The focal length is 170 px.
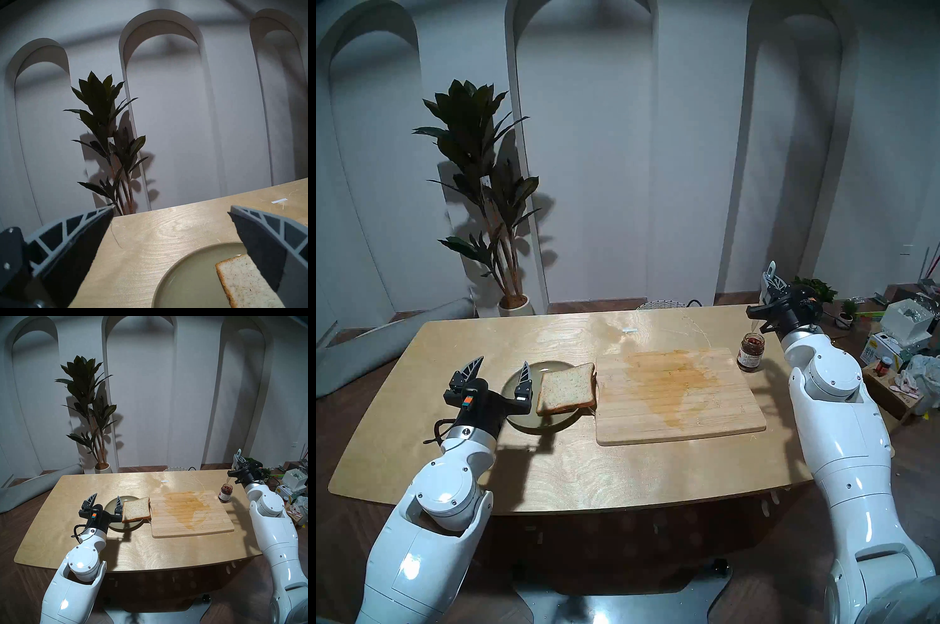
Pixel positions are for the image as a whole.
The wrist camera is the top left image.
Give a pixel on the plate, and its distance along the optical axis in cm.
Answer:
(186, 291), 19.5 cm

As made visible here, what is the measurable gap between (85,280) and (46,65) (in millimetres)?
2145

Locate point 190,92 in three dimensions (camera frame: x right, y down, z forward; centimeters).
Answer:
(37.0, -63.8, 172.2)

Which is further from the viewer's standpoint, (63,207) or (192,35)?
(63,207)

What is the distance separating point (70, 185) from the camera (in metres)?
1.83

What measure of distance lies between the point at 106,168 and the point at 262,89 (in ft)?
6.01

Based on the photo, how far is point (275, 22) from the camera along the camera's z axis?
5.270 ft

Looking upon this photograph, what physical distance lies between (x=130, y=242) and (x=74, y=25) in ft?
6.50

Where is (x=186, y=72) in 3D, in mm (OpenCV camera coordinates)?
(325, -843, 1709)

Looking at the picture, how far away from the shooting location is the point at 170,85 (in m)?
1.73

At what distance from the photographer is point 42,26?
152.8 cm

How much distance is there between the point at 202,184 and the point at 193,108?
817 mm

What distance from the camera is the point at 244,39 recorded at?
1.47 metres

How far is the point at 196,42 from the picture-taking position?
168.0 cm

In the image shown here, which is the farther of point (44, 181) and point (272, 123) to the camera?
point (44, 181)

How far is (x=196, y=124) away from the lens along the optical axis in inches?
68.62

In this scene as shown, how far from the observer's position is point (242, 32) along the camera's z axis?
1.47 m

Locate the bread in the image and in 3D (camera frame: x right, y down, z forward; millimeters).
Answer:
(251,296), at (103, 155, 146)

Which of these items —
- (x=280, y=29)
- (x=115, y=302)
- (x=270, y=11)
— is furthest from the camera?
(x=280, y=29)
